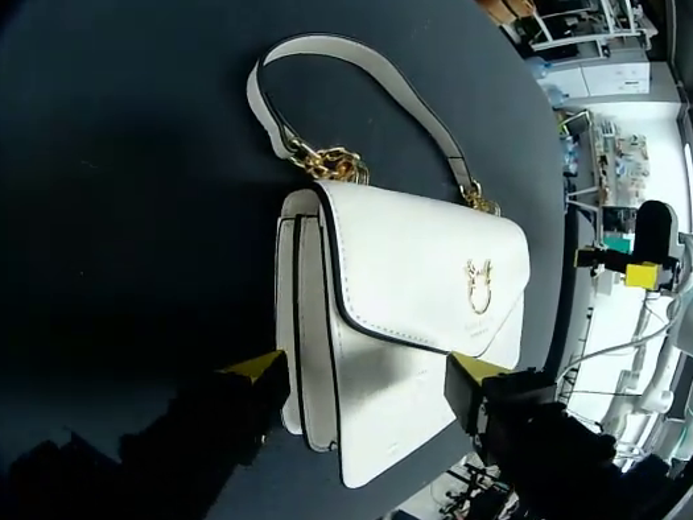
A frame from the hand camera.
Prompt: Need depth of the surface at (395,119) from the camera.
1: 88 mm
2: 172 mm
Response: 2

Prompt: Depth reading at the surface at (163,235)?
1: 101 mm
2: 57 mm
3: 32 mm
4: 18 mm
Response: 1

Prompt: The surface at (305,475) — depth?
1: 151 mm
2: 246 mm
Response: 1

